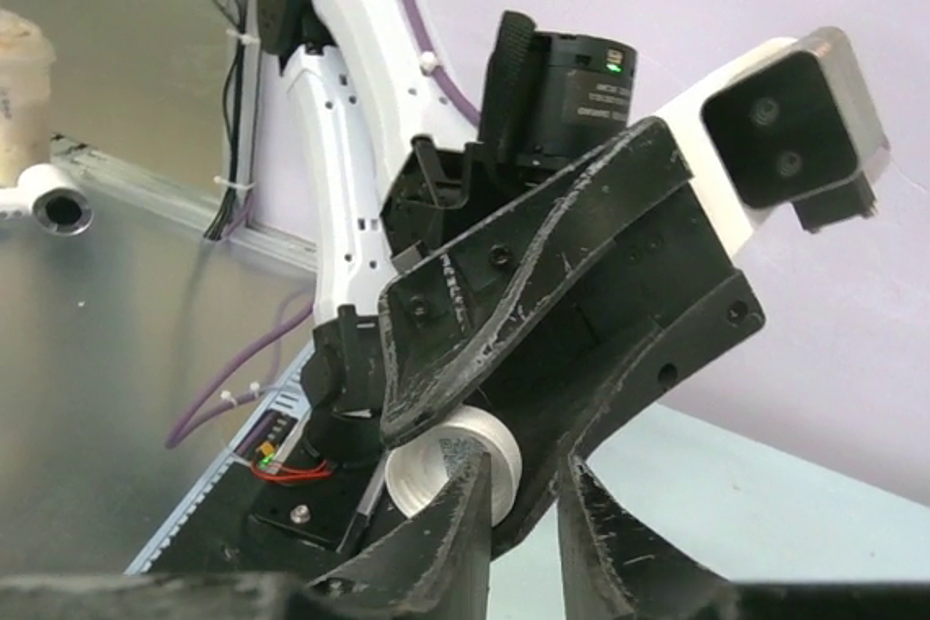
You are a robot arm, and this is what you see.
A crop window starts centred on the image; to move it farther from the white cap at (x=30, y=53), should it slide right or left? Right.
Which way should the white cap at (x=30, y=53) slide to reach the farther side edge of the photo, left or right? Right.
